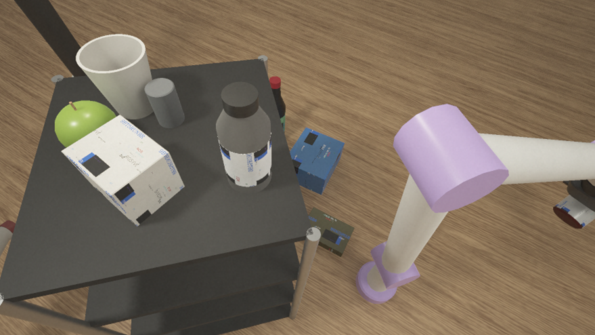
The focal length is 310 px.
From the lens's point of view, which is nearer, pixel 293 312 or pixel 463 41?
pixel 293 312

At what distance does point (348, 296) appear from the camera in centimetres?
72.5

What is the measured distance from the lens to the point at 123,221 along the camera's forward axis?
310 mm

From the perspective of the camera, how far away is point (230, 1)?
57.18 inches

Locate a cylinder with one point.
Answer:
(165, 102)

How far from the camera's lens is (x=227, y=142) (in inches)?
10.60

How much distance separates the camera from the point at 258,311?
2.245 ft

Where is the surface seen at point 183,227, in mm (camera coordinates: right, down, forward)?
(-115, 60, 310)

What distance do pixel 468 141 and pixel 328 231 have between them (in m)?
0.563

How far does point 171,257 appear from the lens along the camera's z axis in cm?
29.2

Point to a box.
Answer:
[315,159]

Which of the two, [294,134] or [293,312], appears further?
[294,134]

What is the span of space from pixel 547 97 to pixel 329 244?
107.5cm

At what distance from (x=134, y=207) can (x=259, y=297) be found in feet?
1.135

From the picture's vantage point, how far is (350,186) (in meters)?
0.900

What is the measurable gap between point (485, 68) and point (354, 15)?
0.618 metres

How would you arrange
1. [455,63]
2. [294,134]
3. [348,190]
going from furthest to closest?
[455,63], [294,134], [348,190]

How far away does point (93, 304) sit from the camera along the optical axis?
15.81 inches

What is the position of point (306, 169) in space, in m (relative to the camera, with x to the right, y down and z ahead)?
(0.025, 0.007, 0.827)
